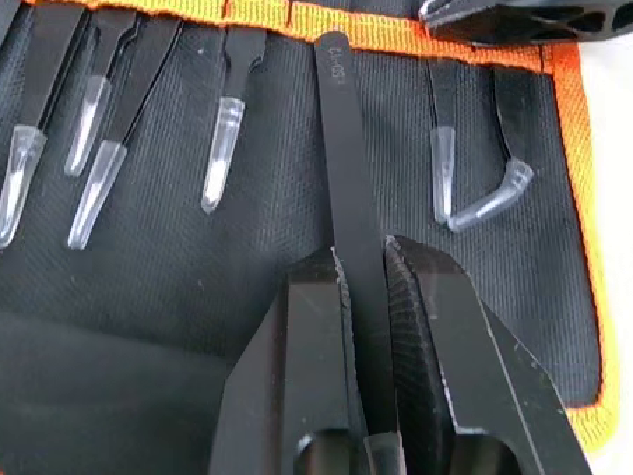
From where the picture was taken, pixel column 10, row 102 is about 0.11 m away.
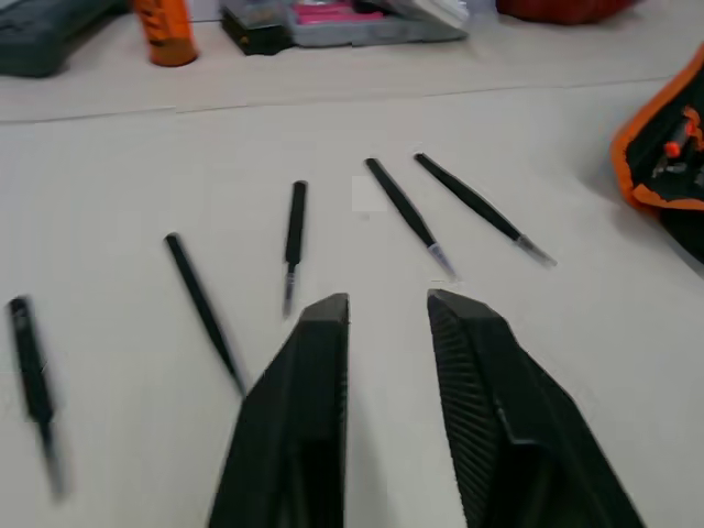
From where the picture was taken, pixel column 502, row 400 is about 0.06 m away.
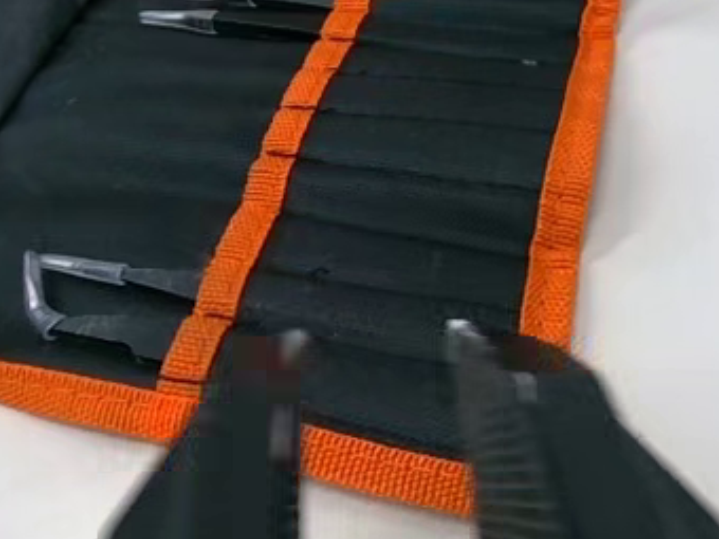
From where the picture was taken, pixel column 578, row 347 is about 0.17 m away.
